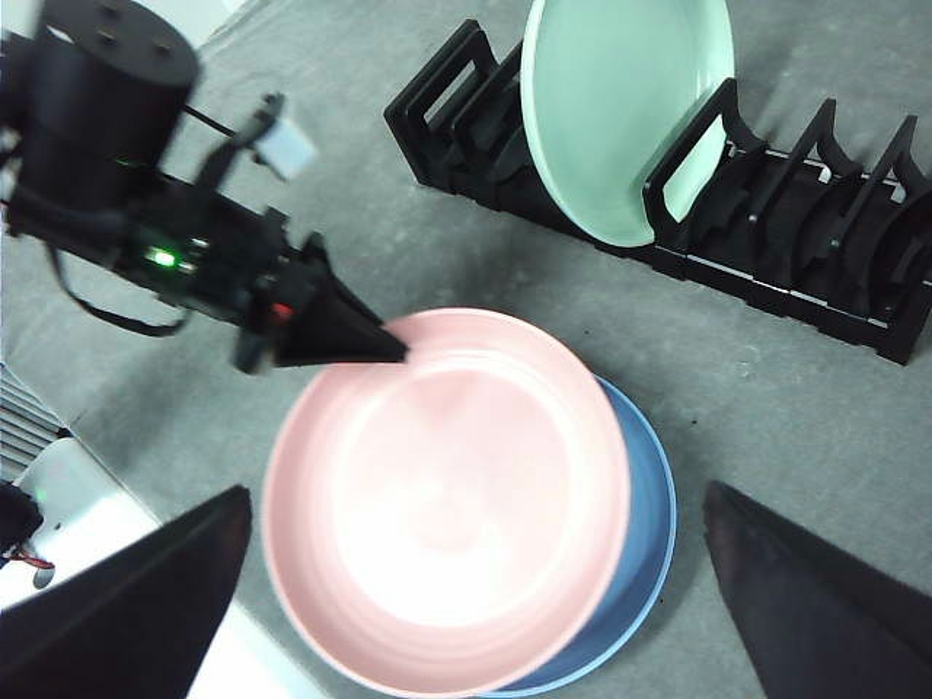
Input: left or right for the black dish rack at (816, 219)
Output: right
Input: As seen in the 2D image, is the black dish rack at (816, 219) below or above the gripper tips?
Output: above
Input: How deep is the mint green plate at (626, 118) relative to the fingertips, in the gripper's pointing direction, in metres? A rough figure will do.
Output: 0.36 m
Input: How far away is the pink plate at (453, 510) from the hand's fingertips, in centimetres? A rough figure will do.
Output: 25 cm
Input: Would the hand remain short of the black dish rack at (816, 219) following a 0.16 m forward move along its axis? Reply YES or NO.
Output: YES
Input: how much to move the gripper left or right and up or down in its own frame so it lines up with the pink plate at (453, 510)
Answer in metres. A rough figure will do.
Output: left: 0.01 m, then down: 0.15 m
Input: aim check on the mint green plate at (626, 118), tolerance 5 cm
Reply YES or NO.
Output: NO
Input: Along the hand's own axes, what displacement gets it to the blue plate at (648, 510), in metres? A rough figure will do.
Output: right: 0.10 m, then down: 0.15 m, then forward: 0.21 m
